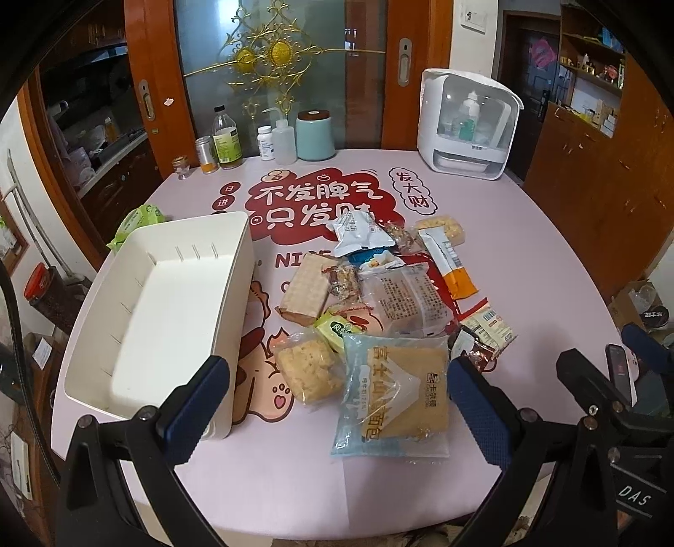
**How far do you reckon pixel 145,166 is from pixel 262,423 (inches)? Answer in JSON.**
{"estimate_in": 76.4}

**ok so pixel 324,279 and the white bin at 236,303, which one is further away from the camera in this shot
Answer in JSON.**
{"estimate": "pixel 324,279"}

